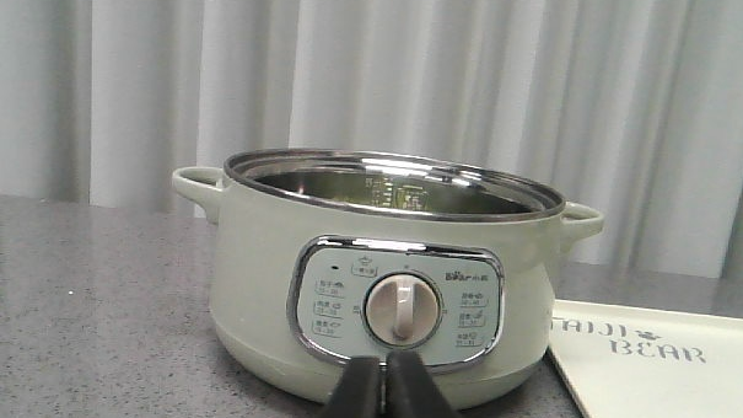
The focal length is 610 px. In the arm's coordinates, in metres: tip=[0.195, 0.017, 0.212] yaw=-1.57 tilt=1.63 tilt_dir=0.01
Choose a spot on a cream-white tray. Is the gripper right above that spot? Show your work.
Cream-white tray: at (678, 392)
Going straight down, the gripper lands: below the picture
Gap right in the picture ≈ 0.237 m
Gap up in the picture ≈ 0.277 m
Picture right, in the arm's axes = (cos(yaw), sin(yaw)) = (cos(-1.57), sin(-1.57)) = (0.001, -1.000)
Picture up, in the arm's axes = (-sin(yaw), cos(yaw)) = (1.000, 0.001)
Move = gap right × picture right + gap up × picture up = 0.237 × (0.001, -1.000) + 0.277 × (1.000, 0.001) = (0.277, -0.237) m
Goal = tip + move = (0.195, 0.017) + (0.277, -0.237) = (0.472, -0.220) m
Distance to move = √(0.277² + (-0.237)²) = 0.365 m
Lined up (within 0.02 m)? 0.365 ≥ 0.02, so no
